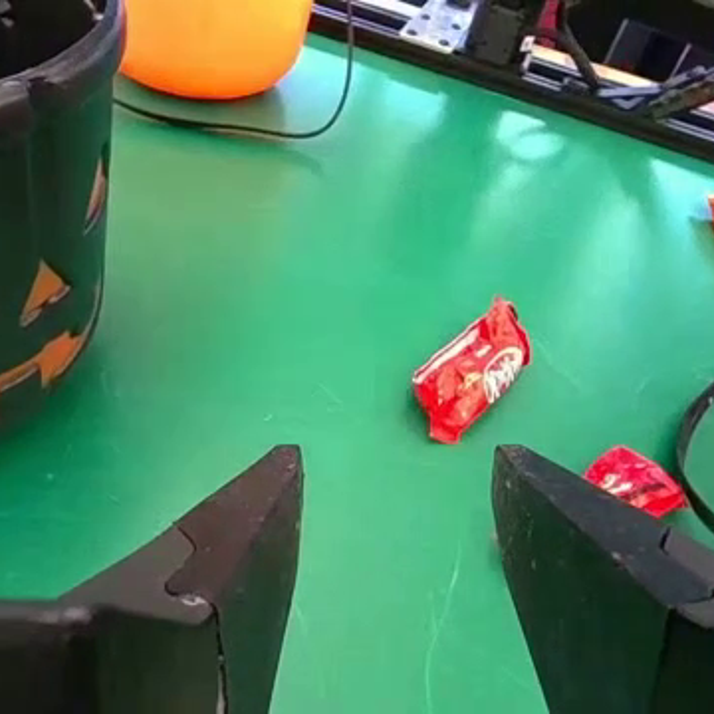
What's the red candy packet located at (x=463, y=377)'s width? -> 3cm
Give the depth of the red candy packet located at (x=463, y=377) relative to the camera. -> 28cm
